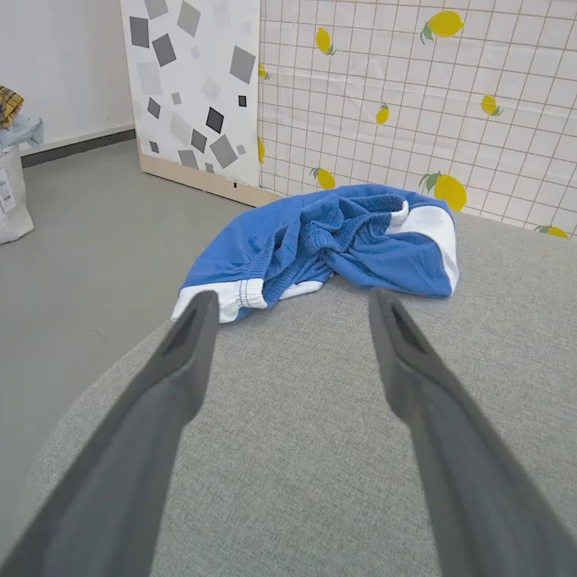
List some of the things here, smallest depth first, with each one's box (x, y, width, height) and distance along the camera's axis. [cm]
1. blue and white jacket: [171, 184, 288, 139]; 34.2 cm
2. white patterned board: [121, 0, 139, 186]; 116.2 cm

